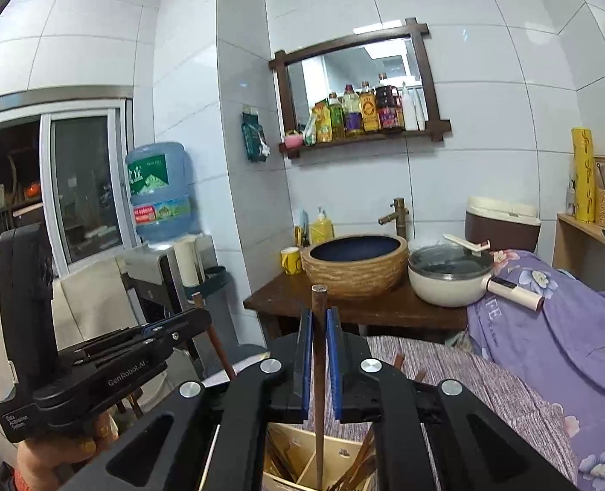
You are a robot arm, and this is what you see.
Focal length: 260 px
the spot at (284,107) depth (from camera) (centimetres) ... 115.2
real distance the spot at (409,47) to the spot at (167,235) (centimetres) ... 129.1
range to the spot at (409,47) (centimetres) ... 83.1
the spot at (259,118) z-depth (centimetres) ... 107.9
